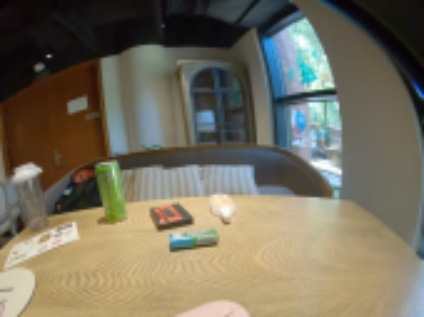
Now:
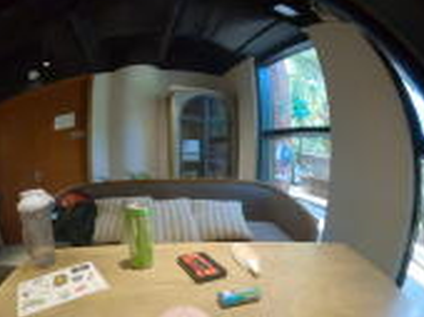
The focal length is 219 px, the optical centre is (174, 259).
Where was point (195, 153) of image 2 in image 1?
[210, 123]
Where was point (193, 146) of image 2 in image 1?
[207, 116]
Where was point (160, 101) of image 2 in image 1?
[171, 76]
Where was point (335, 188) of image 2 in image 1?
[348, 151]
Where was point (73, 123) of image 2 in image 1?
[86, 106]
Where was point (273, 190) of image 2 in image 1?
[283, 153]
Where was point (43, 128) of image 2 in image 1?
[57, 113]
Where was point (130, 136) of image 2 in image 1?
[145, 112]
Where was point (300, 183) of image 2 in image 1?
[317, 148]
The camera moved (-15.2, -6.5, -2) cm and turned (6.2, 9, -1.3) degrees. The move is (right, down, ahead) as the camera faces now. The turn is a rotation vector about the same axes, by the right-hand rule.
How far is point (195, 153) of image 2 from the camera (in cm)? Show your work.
In image 1: (210, 123)
Lens distortion: too large to triangulate
Depth by eye ≈ 240.1 cm
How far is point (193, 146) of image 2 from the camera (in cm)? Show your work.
In image 1: (207, 116)
Lens distortion: too large to triangulate
Depth by eye ≈ 235.8 cm
